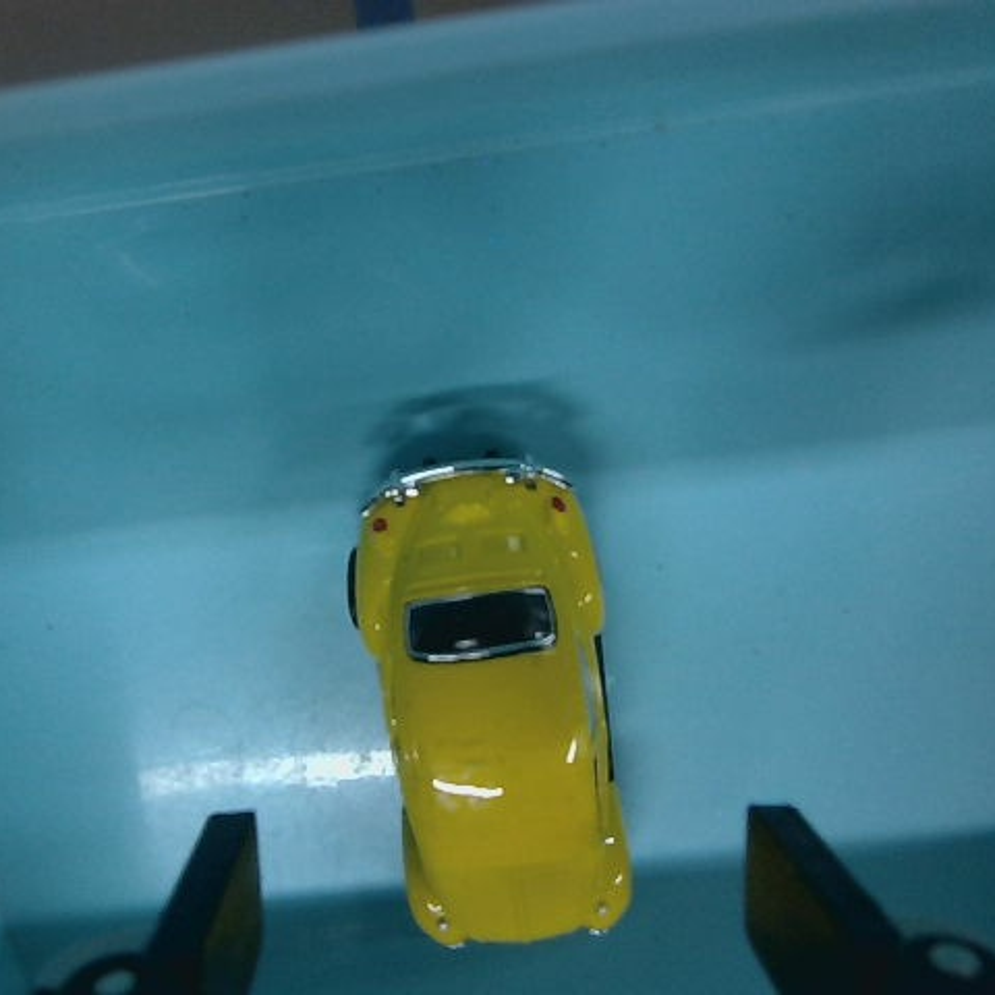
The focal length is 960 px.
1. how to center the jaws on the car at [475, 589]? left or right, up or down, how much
left by 0.2 inches; up by 1.7 inches
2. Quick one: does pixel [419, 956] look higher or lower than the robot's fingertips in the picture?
lower
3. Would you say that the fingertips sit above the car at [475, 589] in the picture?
no
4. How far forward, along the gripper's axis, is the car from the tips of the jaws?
around 0.3 inches
